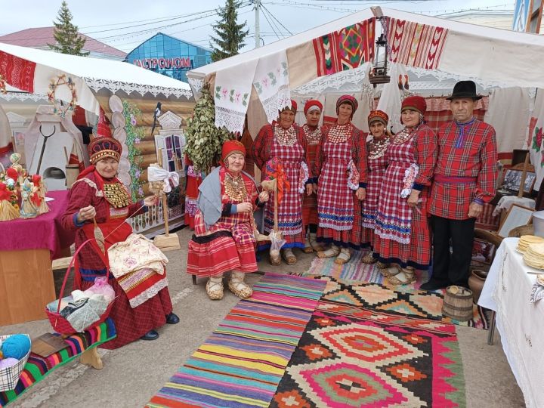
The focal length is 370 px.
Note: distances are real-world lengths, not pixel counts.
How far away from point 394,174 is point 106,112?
141 inches

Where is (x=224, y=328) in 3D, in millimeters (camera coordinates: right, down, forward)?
(-402, 1057, 3186)

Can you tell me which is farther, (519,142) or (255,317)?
(519,142)

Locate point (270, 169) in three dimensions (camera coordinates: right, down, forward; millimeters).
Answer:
(-22, -402, 4383)

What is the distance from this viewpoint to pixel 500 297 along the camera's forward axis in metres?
2.58

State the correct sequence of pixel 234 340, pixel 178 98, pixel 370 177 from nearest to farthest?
pixel 234 340 < pixel 370 177 < pixel 178 98

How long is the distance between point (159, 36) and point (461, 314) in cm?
2879

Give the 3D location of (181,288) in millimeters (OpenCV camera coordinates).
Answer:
(-959, 895, 3979)

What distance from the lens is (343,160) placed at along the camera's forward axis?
440 centimetres

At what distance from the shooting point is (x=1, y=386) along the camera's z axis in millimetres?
1841

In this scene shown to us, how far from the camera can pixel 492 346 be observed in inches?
116

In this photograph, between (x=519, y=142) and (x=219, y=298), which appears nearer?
(x=219, y=298)

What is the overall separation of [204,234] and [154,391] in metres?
1.61

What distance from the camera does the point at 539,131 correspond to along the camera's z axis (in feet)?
15.9

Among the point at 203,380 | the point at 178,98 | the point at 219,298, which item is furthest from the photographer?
the point at 178,98

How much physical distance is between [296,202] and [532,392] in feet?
9.91

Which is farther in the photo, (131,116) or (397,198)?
(131,116)

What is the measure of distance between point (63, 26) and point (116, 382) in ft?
92.8

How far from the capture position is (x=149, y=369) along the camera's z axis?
267 cm

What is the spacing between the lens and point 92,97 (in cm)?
453

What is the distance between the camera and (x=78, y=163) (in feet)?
18.7

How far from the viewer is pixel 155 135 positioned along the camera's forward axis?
5734 mm

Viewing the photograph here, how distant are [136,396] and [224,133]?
2655mm
